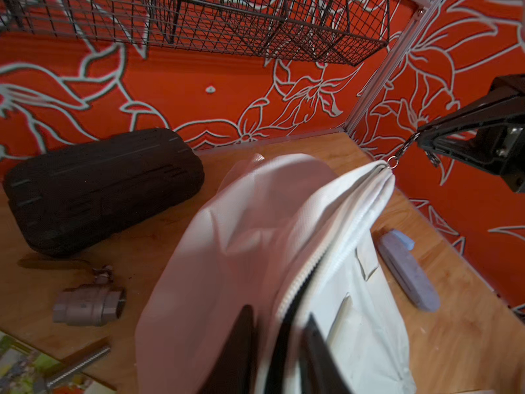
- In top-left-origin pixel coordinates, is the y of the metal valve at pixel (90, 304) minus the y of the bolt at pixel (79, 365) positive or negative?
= negative
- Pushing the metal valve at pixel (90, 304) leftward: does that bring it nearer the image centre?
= no
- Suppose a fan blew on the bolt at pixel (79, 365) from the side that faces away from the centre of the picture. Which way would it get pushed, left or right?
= right
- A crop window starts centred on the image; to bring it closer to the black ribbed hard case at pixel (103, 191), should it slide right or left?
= left
